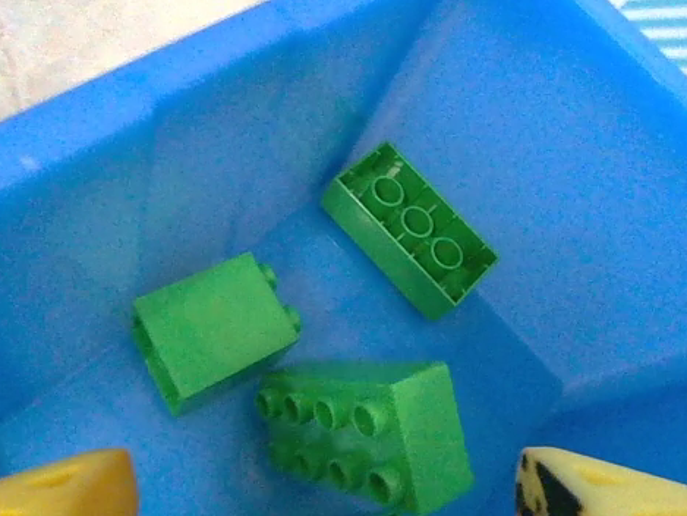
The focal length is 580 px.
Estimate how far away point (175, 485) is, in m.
0.175
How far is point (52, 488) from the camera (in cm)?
7.6
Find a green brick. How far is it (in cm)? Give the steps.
Location: (380, 201)
Edges: (350, 169), (468, 294)
Size in pixels = √((468 - 350)² + (294 - 169)²) = 172 px
Physical size ≈ 6.4 cm
Depth = focal length · physical size / size in pixels = 580 · 6.4 / 172 = 21.6 cm
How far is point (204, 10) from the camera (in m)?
0.258
